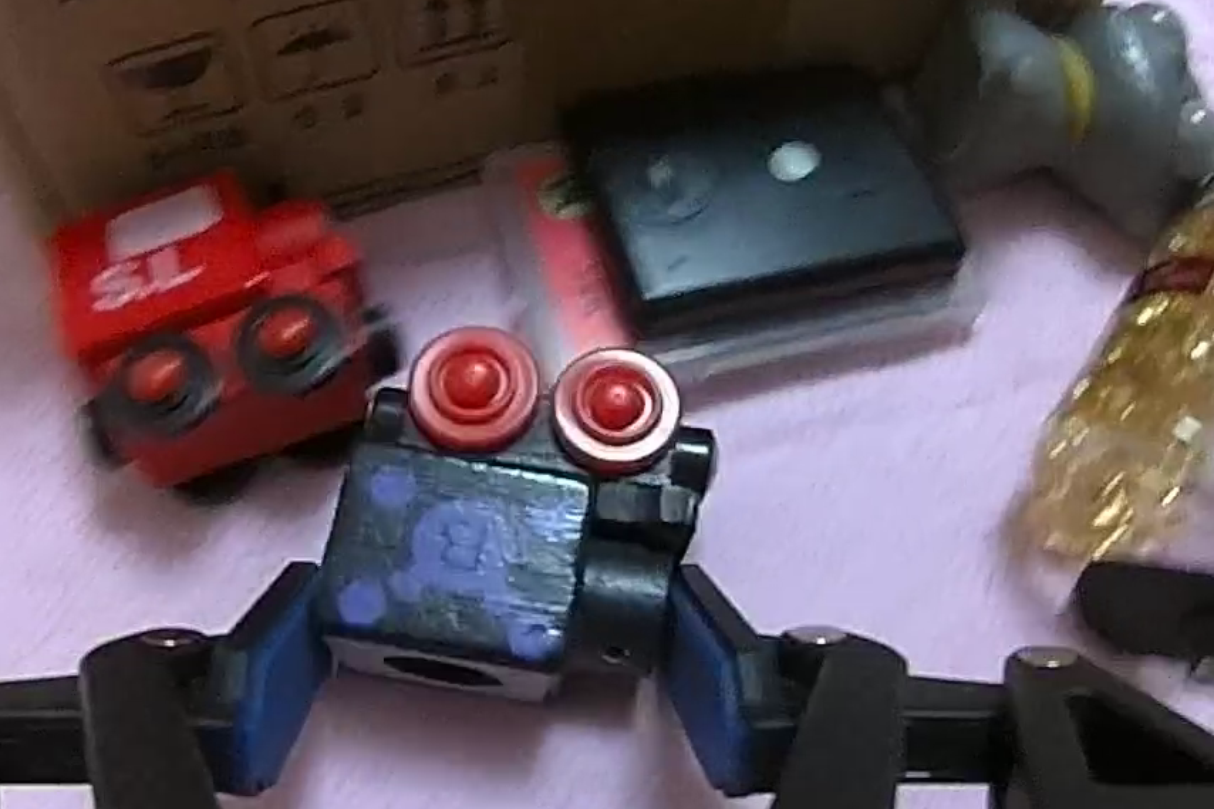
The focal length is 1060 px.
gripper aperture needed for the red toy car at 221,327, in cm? 4.7
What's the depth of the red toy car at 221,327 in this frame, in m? 0.162
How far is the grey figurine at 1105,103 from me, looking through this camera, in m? 0.181
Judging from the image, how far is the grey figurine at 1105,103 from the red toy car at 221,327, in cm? 17.1
